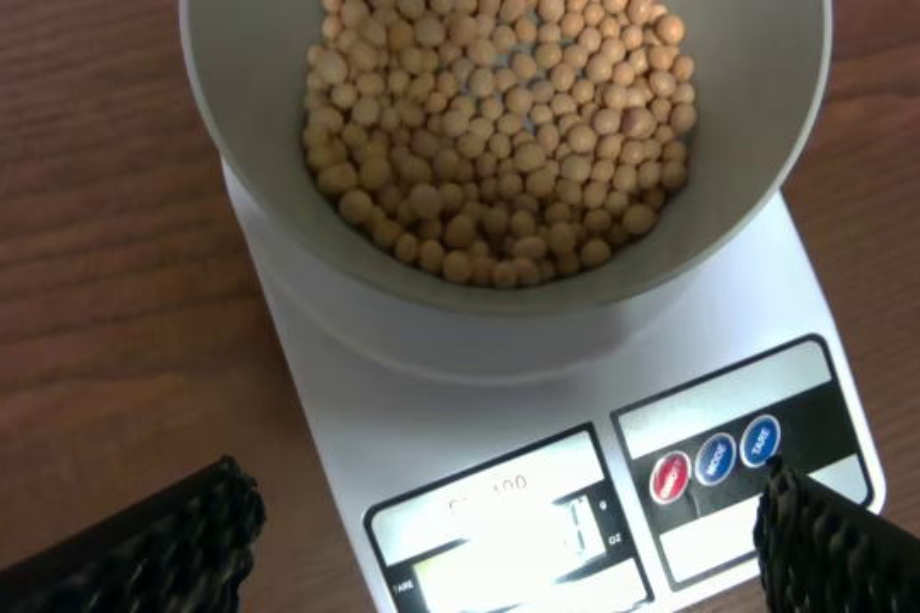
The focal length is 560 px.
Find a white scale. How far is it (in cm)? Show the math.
Position in the image: (546, 445)
Opposite edges: (299, 390), (856, 390)
Span in pixels = 856 − 299 = 557 px
Real span ≈ 16.1 cm
Distance = focal length × real span ÷ span in pixels = 560 × 16.1 ÷ 557 = 16.2 cm
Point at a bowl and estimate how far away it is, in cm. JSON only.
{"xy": [757, 41], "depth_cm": 12.1}
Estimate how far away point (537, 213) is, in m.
0.132
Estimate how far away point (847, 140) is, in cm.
19.3
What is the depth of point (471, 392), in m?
0.153
